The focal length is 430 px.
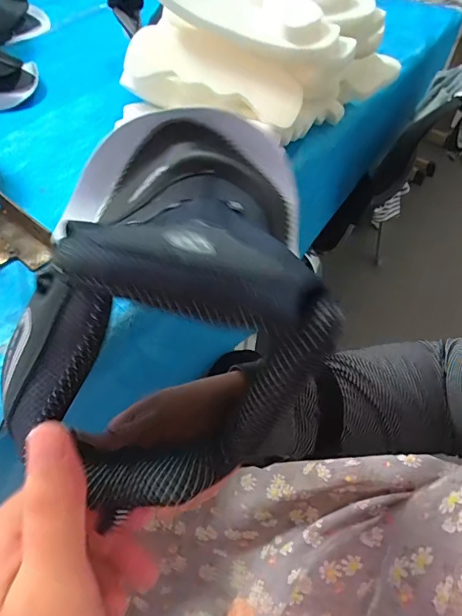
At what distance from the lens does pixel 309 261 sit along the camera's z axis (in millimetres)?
1077

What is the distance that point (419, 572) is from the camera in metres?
0.244

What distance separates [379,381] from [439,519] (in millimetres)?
111

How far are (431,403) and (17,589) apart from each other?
315mm

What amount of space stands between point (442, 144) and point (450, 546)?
2.647 metres

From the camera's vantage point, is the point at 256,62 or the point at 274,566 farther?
the point at 256,62

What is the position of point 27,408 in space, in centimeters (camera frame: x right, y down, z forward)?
(-8.8, 4.4, 18.6)

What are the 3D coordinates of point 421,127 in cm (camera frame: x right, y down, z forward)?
(40.2, -38.1, 90.6)

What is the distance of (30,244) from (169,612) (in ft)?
1.593

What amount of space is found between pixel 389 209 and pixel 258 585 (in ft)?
3.519

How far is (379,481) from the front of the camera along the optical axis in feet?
1.534

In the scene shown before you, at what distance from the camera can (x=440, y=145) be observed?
241.2cm

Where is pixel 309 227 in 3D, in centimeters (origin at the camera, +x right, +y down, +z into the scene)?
(17.1, -17.5, 93.2)

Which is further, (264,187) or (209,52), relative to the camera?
(209,52)

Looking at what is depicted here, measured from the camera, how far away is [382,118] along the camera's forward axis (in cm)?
86.8

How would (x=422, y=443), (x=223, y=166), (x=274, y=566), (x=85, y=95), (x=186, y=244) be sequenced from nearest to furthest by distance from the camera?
(x=186, y=244) → (x=223, y=166) → (x=422, y=443) → (x=274, y=566) → (x=85, y=95)

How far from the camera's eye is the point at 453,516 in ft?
0.818

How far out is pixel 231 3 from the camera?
580 millimetres

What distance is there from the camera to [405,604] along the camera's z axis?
0.788 feet

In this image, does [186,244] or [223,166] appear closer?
[186,244]

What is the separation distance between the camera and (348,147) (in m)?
0.861

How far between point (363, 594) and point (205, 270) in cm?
31.1

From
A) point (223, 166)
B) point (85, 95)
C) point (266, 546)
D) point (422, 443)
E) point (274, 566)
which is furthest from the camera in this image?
point (85, 95)
